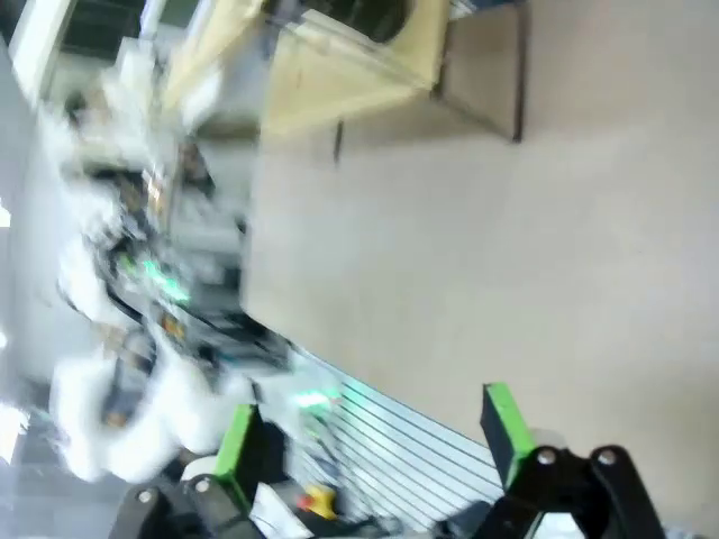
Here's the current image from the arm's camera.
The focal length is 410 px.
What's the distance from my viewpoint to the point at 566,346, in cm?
The point at 566,346 sits about 39.6 cm away.

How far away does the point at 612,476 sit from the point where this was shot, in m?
About 0.085 m from the camera.

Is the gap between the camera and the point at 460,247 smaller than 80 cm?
Yes

